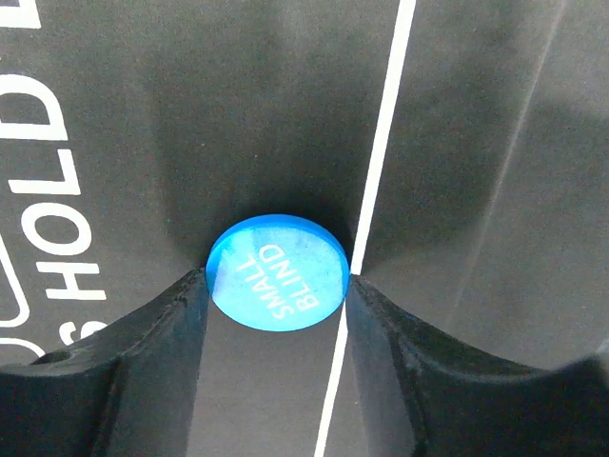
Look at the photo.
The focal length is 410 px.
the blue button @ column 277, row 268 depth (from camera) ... 14.0 centimetres
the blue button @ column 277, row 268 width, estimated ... 4.9 centimetres
